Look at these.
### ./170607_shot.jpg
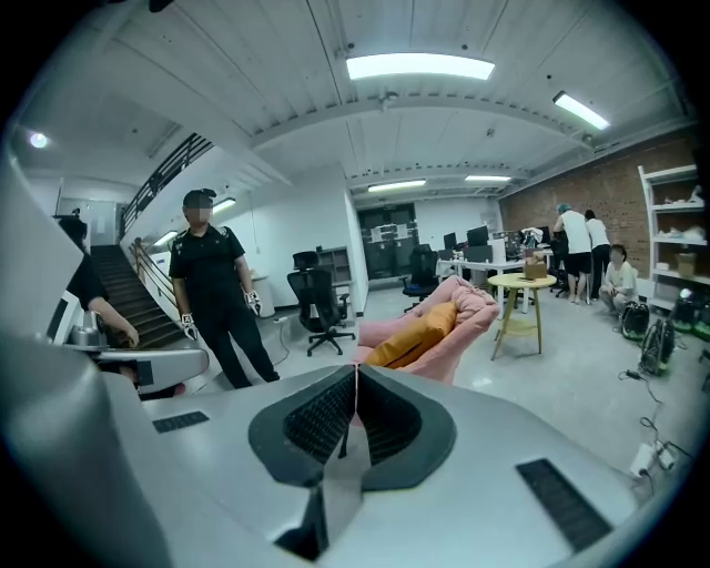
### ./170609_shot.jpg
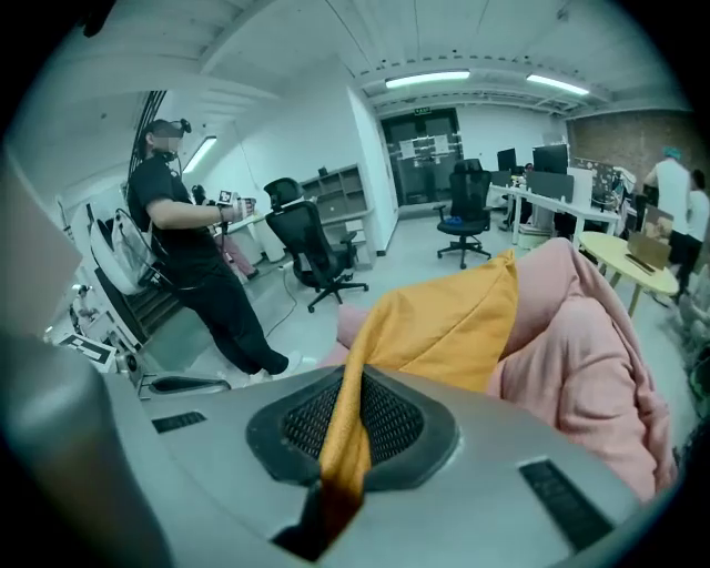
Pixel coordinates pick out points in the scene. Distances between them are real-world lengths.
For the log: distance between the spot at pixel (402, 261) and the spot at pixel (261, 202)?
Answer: 2.5 m
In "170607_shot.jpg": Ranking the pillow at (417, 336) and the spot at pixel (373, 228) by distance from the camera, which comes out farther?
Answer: the spot at pixel (373, 228)
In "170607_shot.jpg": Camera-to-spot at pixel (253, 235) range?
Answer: 3.0 m
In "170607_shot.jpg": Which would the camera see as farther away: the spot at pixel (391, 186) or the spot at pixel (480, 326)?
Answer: the spot at pixel (391, 186)
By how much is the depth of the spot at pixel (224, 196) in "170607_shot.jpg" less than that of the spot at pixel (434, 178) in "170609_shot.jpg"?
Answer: 0.7 m
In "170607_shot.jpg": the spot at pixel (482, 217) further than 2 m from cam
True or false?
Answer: true
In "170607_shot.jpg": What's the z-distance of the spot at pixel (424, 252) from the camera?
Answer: 2.7 m
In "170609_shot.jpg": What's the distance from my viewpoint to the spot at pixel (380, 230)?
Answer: 2.3 m
